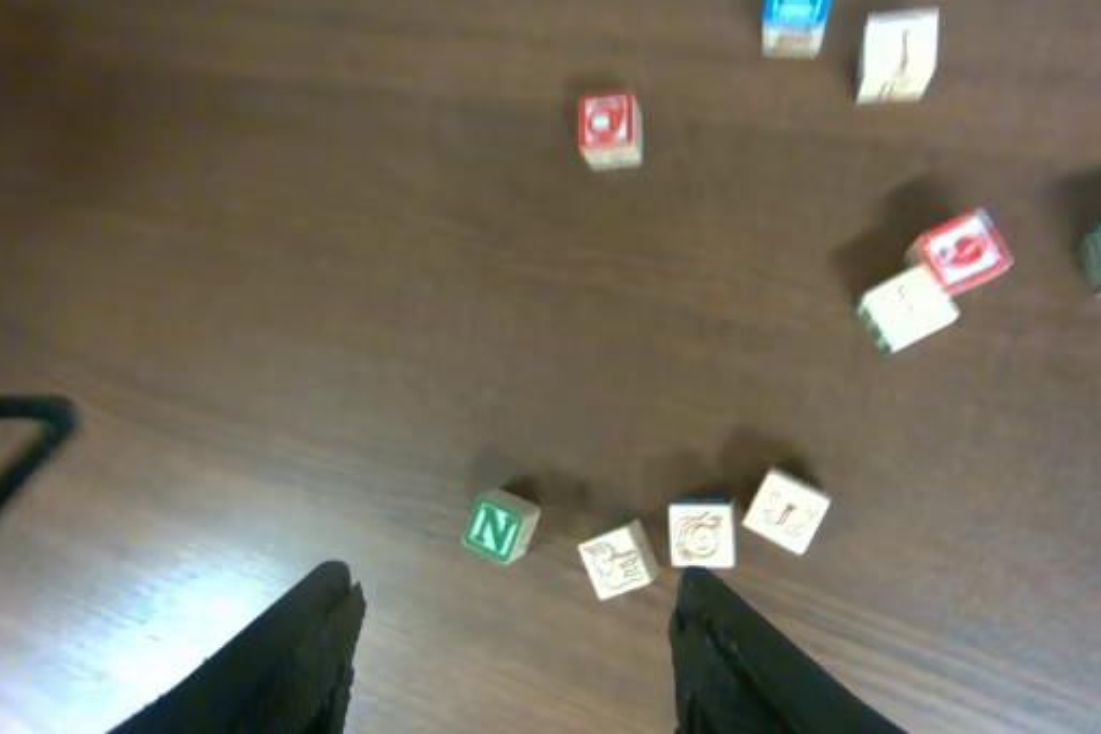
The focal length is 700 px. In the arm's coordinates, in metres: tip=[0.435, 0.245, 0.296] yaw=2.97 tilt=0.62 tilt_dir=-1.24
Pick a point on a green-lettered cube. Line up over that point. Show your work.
Green-lettered cube: at (504, 519)
Where the gripper would land: (696, 464)
Error right in the picture ~ -0.100 m
Error up in the picture ~ -0.031 m
Picture right, in the arm's axes = (cos(yaw), sin(yaw)) = (cos(2.97), sin(2.97)) = (-0.985, 0.171)
Picture up, in the arm's axes = (-sin(yaw), cos(yaw)) = (-0.171, -0.985)
Move = error right * picture right + error up * picture up = -0.100 * (-0.985, 0.171) + (-0.031) * (-0.171, -0.985) = (0.104, 0.013) m
Goal = tip + move = (0.435, 0.245) + (0.104, 0.013) = (0.539, 0.258) m
Length of the move = sqrt(0.104**2 + 0.013**2) = 0.105 m
Lined up before moving (within 0.02 m)? 0.105 >= 0.02, so no
